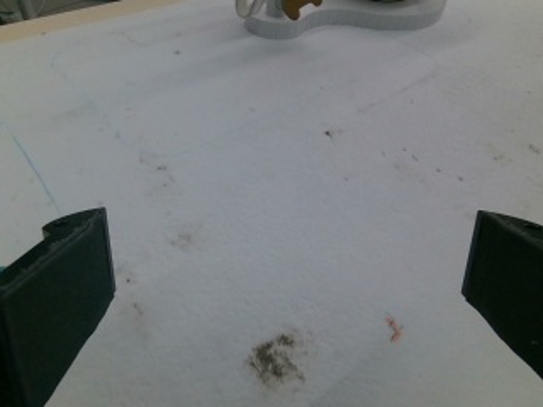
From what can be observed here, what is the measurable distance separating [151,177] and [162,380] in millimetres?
112

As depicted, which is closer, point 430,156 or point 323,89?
point 430,156

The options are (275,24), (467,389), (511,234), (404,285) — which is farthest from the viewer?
(275,24)

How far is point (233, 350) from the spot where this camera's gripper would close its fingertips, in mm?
68

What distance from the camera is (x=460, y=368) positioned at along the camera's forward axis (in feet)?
0.514

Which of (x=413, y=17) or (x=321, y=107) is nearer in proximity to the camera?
(x=321, y=107)

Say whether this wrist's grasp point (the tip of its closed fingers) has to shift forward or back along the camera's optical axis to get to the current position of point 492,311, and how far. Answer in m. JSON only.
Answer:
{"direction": "back", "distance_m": 0.025}

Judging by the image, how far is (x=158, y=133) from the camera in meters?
0.235

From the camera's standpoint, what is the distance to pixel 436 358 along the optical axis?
0.520 feet

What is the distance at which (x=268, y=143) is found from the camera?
0.240m

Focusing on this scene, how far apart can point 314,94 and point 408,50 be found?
0.133 m

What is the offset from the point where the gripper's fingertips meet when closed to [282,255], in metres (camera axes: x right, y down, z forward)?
(0.001, 0.019, 0.070)

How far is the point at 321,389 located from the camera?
144mm

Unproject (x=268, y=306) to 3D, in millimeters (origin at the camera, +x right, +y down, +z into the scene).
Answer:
(-1, 46, 164)

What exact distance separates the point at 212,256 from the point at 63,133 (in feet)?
0.443

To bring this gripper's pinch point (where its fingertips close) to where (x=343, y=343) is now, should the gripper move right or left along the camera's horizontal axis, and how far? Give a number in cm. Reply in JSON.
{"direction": "right", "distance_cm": 2.6}

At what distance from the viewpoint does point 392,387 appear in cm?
14.8

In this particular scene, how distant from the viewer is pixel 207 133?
240mm

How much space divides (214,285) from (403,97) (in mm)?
218

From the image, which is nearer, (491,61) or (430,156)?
(430,156)

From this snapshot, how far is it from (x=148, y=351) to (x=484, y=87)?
328mm

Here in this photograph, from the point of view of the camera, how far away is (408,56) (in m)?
0.343

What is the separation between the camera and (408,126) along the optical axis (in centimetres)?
26.8

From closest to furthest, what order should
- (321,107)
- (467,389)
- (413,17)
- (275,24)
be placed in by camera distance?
(467,389) → (321,107) → (275,24) → (413,17)

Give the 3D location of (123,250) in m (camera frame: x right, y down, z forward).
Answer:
(-0.072, 0.023, 0.174)

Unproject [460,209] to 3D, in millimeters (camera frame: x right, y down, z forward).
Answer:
(109, 3, 218)

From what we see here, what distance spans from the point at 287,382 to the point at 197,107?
18.8 cm
